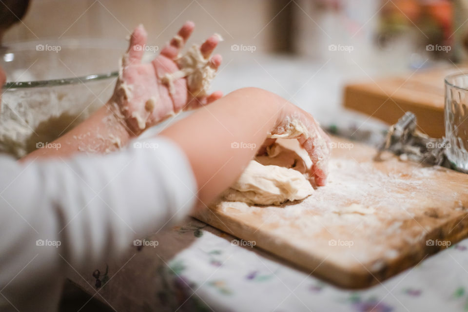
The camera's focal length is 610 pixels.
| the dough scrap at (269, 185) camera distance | 68cm. |
